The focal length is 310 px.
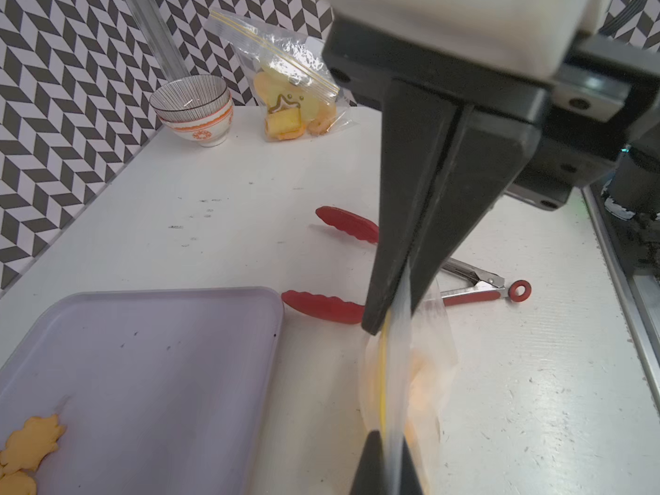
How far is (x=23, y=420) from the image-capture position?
315 mm

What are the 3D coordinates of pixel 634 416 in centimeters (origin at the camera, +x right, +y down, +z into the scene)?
(24.0, 12.4, 21.9)

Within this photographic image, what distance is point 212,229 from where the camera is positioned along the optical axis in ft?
1.408

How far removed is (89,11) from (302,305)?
23.17 inches

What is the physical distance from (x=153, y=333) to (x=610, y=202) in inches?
20.52

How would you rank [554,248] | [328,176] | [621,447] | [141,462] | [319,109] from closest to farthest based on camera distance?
[621,447] → [141,462] → [554,248] → [328,176] → [319,109]

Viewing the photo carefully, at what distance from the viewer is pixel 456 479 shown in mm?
220

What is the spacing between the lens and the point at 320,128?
1.712 feet

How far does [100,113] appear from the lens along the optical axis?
1.866ft

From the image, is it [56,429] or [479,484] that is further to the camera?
[56,429]

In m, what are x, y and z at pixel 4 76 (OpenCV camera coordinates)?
(-0.409, -0.204, 0.455)

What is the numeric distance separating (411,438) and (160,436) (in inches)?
8.32

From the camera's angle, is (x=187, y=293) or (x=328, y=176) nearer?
(x=187, y=293)

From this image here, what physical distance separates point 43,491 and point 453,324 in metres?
0.364

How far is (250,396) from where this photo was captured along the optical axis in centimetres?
28.6

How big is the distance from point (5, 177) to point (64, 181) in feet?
0.212

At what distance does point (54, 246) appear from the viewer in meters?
0.461

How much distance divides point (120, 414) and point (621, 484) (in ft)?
1.330

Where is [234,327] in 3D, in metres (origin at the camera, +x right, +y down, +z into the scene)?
(-0.094, 0.077, 0.331)

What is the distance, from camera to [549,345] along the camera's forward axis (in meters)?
0.262

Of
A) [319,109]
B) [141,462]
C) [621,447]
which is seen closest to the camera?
[621,447]

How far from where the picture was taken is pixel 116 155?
0.590m

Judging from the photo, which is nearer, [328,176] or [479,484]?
[479,484]
